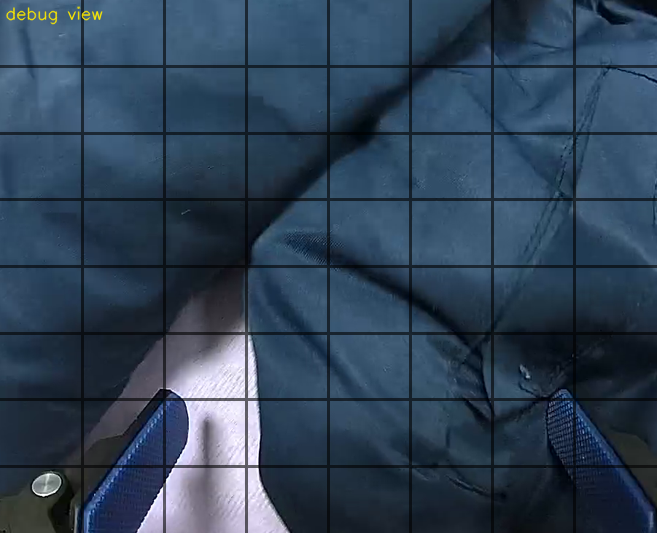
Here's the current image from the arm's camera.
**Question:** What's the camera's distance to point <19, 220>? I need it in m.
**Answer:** The depth of point <19, 220> is 0.09 m.

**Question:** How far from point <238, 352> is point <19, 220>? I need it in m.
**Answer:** Measured point to point, point <19, 220> and point <238, 352> are 0.07 m apart.

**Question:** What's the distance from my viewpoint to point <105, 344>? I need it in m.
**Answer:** In this image, the depth of point <105, 344> is roughly 0.10 m.

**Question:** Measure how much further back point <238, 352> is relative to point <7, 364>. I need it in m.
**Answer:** Behind point <7, 364>, at a greater camera distance, sits point <238, 352>, by 0.03 m.

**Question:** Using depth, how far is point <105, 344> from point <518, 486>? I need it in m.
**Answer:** Measured in 3D, the distance from point <105, 344> to point <518, 486> is 0.11 m.

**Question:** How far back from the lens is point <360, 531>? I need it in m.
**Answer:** Point <360, 531> lies at roughly 0.09 m from the camera.

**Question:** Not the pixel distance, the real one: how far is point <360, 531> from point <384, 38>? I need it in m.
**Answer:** In the real scene, point <360, 531> and point <384, 38> are separated by 0.12 m, point to point.

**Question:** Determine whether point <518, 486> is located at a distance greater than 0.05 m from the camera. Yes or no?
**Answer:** yes

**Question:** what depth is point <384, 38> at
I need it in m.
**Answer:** Point <384, 38> lies at roughly 0.10 m from the camera.

